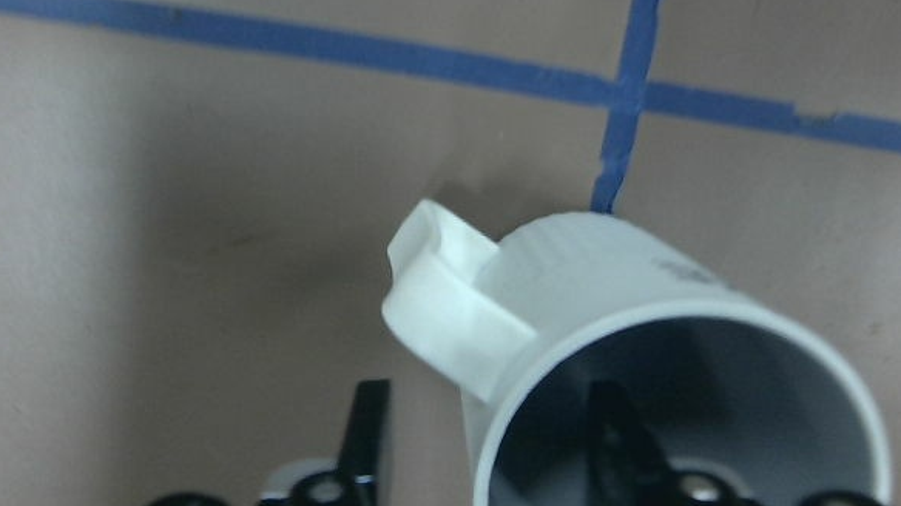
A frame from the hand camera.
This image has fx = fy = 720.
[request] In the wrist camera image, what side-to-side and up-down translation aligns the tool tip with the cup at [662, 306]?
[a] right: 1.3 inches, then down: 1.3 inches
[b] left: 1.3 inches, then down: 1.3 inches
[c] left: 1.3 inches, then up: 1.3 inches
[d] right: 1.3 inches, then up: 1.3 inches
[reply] d
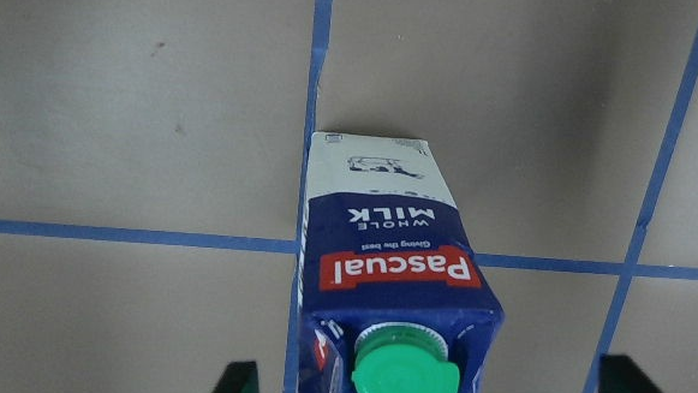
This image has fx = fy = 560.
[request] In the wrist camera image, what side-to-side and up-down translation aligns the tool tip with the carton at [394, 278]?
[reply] Left: 0.3 inches, then up: 0.5 inches
